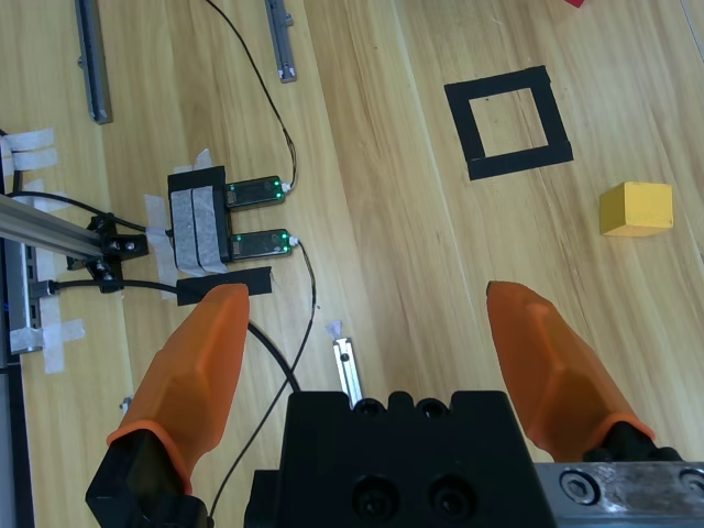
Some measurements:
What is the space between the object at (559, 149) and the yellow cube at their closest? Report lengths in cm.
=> 4.5 cm
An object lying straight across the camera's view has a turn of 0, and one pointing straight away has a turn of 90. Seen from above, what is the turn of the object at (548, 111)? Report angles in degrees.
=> 77 degrees
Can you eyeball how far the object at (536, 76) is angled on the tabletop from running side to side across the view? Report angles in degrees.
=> 12 degrees
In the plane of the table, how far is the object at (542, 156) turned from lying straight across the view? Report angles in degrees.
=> 12 degrees
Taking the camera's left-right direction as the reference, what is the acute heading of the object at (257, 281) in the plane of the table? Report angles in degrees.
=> 8 degrees
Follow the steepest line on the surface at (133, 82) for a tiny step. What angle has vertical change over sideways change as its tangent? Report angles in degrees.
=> 0 degrees
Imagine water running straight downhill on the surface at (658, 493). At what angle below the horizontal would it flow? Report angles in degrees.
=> 46 degrees
